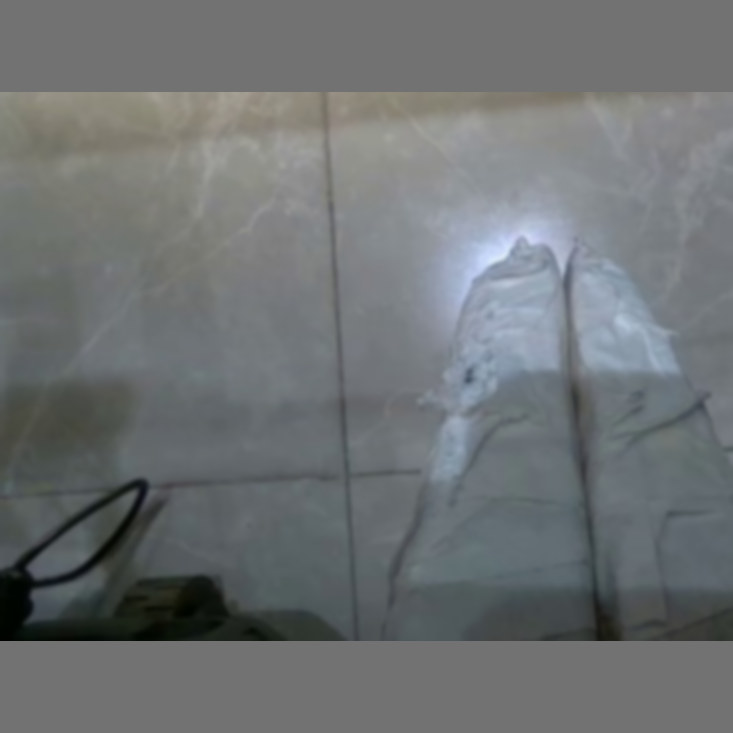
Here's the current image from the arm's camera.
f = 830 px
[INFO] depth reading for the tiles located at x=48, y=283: 86.9 cm.
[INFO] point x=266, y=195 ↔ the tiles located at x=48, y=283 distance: 23.5 cm.
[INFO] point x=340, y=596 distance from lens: 79.7 cm.
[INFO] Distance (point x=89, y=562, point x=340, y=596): 24.5 cm.
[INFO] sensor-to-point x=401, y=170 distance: 79.7 cm.
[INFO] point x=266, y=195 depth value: 82.5 cm.
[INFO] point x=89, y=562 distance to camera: 84.4 cm.
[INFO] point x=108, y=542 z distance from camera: 84.2 cm.
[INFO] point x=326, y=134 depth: 81.4 cm.
